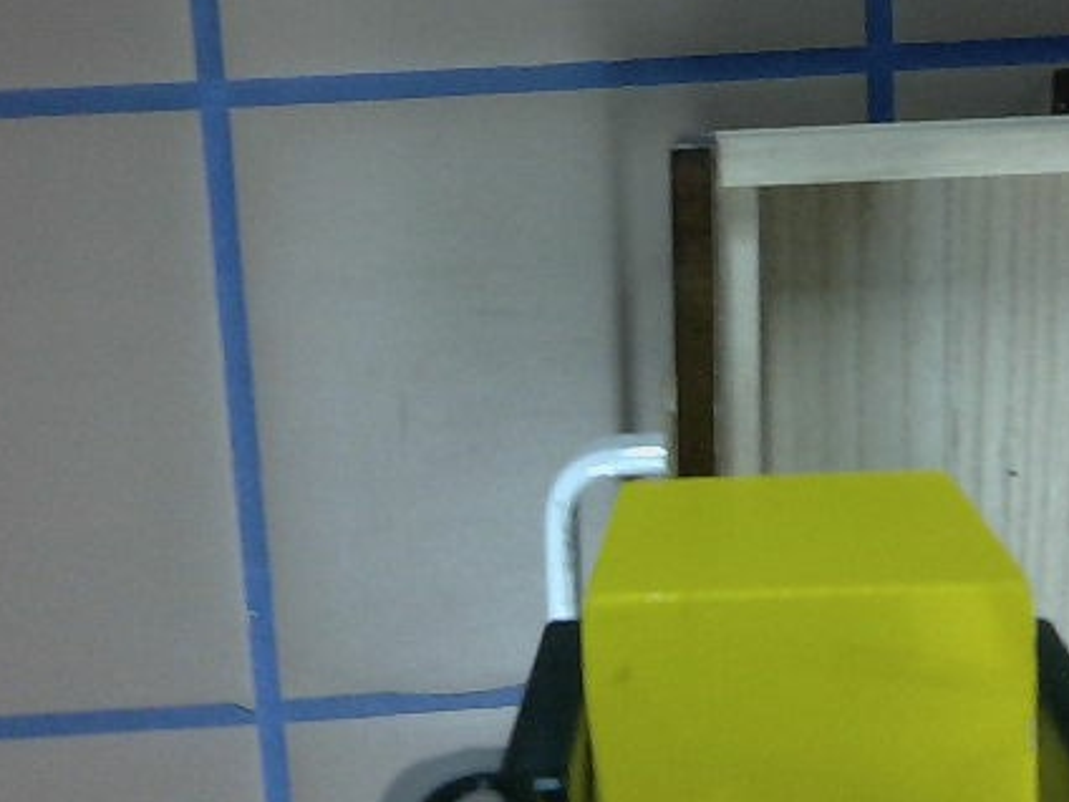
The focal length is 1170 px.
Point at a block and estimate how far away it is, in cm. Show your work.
Pixel: (808, 644)
Endpoints: (586, 668), (1034, 668)
Size in the image = 1034 - 586 = 448 px
True size ≈ 5.1 cm
Distance from the camera = focal length × true size / size in the image = 1170 × 5.1 / 448 = 13.3 cm
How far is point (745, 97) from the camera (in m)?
0.428
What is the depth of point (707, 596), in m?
0.132
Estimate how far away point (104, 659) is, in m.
0.445
